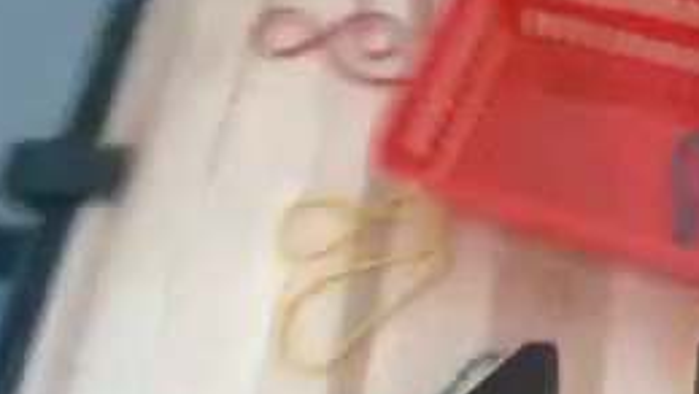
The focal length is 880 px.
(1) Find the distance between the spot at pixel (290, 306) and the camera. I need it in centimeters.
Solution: The depth is 37.1 centimeters.
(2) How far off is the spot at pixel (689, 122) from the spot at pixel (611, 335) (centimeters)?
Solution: About 10.0 centimeters apart.
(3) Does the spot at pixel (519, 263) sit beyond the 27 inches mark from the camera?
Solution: no
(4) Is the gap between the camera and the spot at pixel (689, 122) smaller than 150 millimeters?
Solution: no
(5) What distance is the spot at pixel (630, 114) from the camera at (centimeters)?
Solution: 36.3 centimeters.
